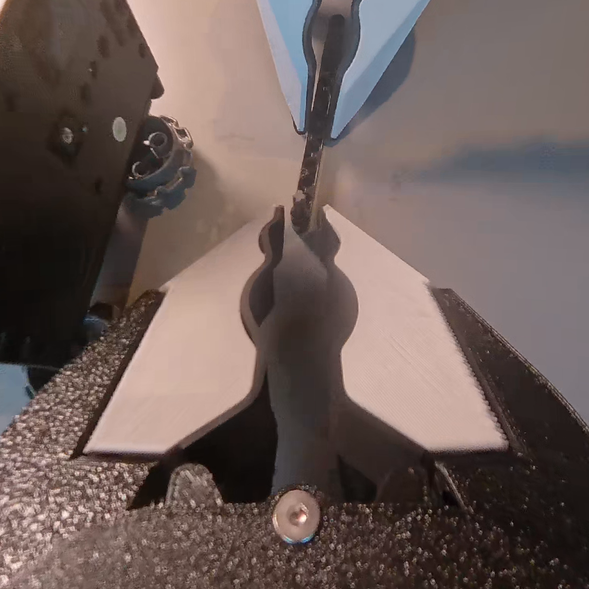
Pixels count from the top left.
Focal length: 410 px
[INFO] the table near [482, 91] distance from viewpoint (millimetres): 177
[INFO] the spot at [4, 352] depth value (millimetres): 96
[INFO] viewer distance to the spot at [255, 529] (millimetres): 54
[INFO] point-to-point distance the spot at [441, 401]–the table near [482, 91] (millimetres): 164
[INFO] the spot at [398, 182] to the spot at [471, 565] straight line (millimetres): 147
[INFO] lens-to-spot at [324, 156] distance (millimetres): 174
[INFO] dist the spot at [305, 323] to the spot at [255, 529] (millimetres): 112
